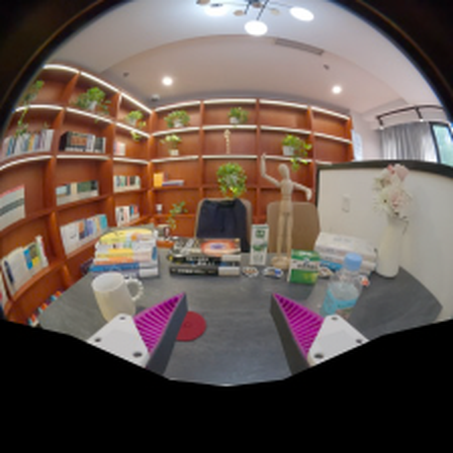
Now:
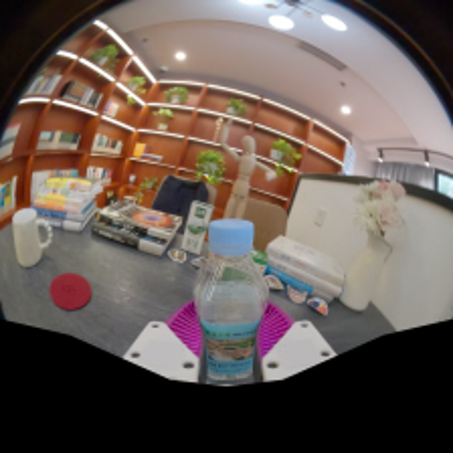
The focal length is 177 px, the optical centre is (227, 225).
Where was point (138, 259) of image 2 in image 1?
[223, 283]
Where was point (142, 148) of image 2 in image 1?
[161, 177]
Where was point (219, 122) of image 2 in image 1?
[226, 134]
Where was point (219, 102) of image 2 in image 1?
[220, 115]
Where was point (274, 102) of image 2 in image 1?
[270, 101]
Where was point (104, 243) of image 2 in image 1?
[186, 279]
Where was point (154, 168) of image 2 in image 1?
[178, 193]
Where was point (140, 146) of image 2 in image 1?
[158, 176]
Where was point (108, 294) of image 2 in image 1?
[217, 315]
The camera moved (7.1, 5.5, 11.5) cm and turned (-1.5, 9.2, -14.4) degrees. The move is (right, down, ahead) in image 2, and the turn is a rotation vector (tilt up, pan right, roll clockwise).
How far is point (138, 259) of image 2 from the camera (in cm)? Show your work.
In image 1: (223, 283)
Lens distortion: too large to triangulate
Depth ≈ 34.7 cm
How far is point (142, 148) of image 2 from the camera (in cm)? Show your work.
In image 1: (161, 177)
Lens distortion: too large to triangulate
Depth ≈ 214.6 cm
